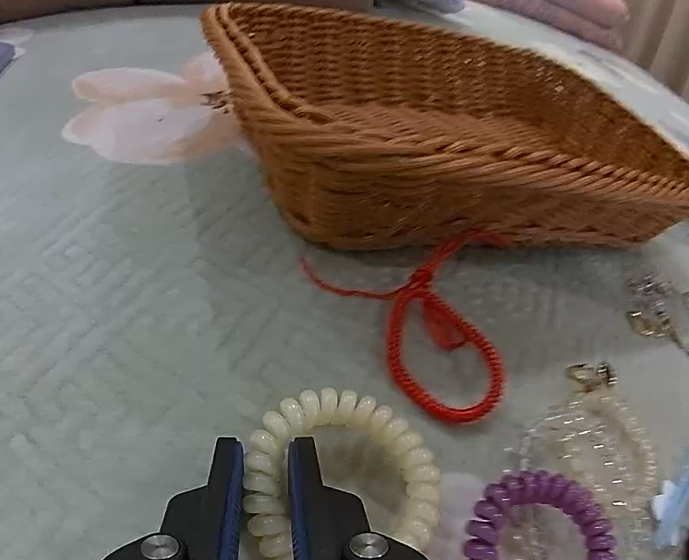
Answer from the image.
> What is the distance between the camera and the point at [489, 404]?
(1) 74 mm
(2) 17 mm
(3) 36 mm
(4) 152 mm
4
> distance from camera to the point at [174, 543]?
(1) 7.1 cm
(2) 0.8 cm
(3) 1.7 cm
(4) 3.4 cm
1
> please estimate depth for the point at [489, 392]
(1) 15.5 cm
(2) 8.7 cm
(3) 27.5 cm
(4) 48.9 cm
1
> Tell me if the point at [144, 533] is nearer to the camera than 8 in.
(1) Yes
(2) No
1
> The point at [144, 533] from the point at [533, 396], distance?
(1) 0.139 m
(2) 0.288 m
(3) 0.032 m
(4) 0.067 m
1
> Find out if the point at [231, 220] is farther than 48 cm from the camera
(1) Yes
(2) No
2
